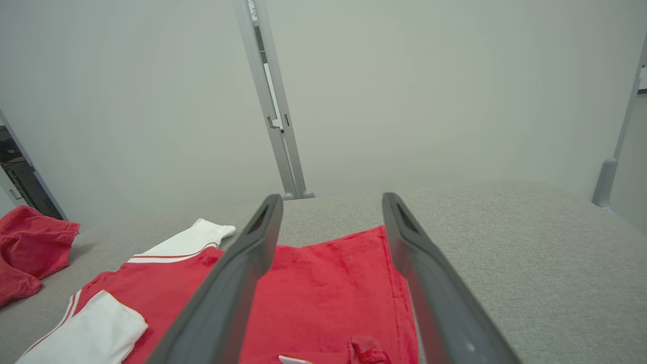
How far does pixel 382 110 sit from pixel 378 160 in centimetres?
15.1

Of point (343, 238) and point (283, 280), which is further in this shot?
point (343, 238)

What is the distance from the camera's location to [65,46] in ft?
2.392

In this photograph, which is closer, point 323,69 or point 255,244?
point 255,244

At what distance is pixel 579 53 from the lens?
61.0 cm

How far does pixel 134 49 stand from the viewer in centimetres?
72.0

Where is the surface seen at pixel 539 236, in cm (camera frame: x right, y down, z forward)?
(27.7, 7.1, 30.9)

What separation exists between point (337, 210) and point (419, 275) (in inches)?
14.94

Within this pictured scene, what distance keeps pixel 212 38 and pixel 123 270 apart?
62.4 cm

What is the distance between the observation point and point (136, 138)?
0.838 meters

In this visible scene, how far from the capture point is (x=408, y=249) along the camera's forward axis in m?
0.080

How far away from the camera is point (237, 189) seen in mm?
883

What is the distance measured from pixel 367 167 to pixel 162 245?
0.585m

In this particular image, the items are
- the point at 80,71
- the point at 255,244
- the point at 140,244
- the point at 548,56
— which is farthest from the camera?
the point at 80,71

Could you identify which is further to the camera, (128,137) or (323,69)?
(128,137)

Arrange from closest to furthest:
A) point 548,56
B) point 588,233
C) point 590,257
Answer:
point 590,257
point 588,233
point 548,56

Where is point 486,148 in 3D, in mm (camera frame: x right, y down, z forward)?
(488, -97, 737)

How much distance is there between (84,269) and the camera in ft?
1.338

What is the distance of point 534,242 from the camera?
29.9 centimetres

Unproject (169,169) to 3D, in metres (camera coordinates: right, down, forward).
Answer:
(-0.542, -0.040, 0.876)

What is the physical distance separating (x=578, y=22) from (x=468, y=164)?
1.438 ft

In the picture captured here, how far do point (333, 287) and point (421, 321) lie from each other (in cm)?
23.1

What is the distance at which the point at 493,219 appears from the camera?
1.164ft
